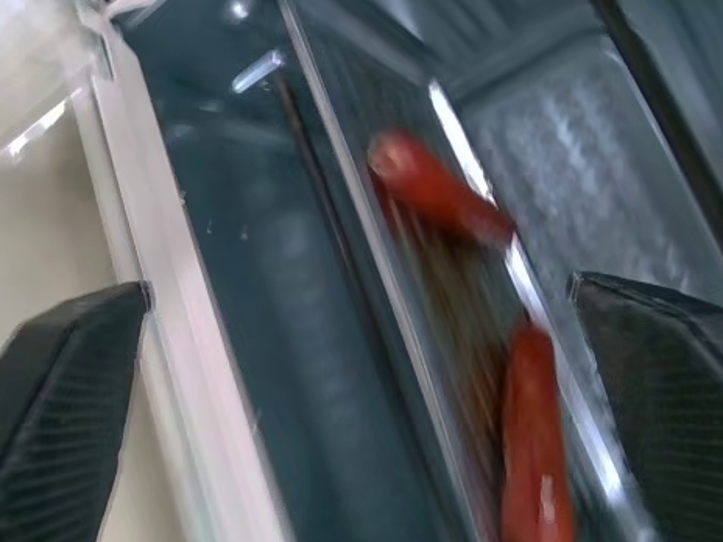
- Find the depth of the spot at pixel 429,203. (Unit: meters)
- About 0.233 m from the camera.
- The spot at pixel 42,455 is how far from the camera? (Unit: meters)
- It's roughly 0.063 m from the lens.
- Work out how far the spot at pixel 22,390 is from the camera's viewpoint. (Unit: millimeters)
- It's roughly 63 mm from the lens.
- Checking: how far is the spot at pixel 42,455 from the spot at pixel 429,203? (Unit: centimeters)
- That's roughly 18.6 cm.
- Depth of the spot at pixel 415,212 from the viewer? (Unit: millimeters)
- It's about 232 mm away.
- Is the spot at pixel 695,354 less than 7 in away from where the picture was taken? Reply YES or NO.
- YES
